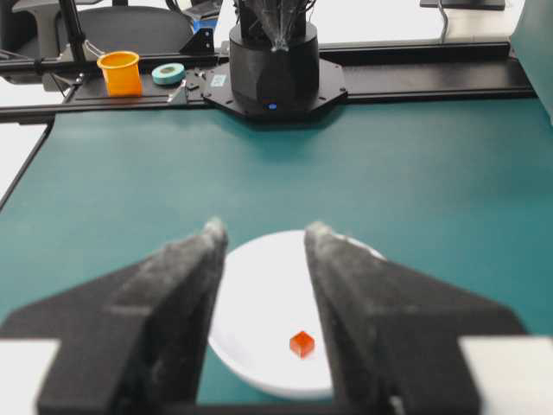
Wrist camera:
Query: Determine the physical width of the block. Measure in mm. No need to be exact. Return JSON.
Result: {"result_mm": 19}
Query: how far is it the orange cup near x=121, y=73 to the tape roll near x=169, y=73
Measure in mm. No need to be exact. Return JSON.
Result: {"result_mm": 90}
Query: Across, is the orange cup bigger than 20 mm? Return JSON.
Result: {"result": true}
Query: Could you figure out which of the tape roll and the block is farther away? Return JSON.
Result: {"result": "tape roll"}
